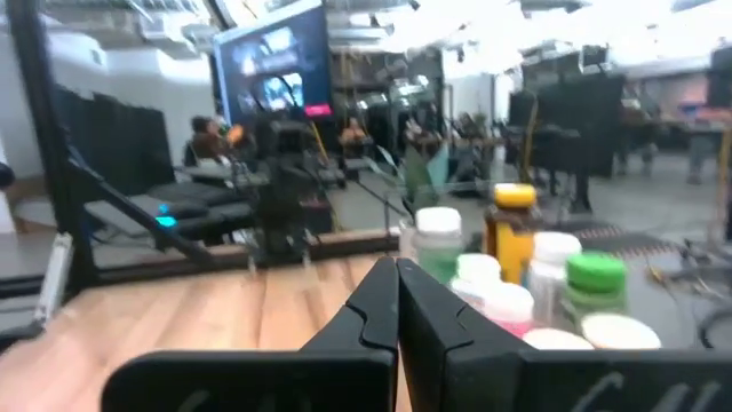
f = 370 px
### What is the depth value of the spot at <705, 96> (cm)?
362.9 centimetres.

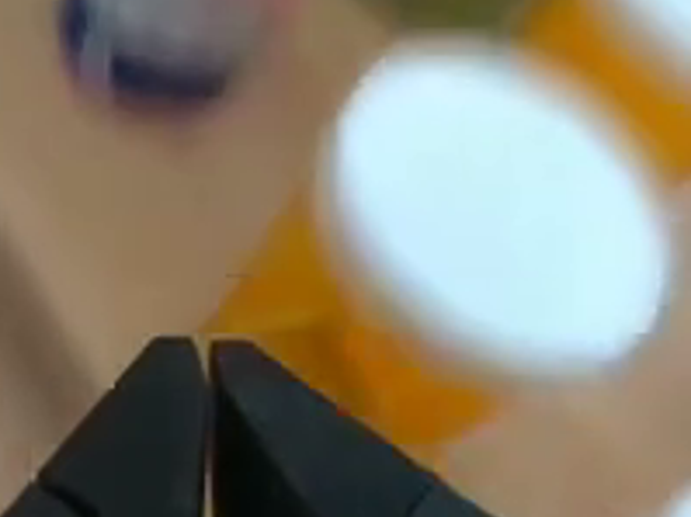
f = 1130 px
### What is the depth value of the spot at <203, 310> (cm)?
19.6 centimetres.

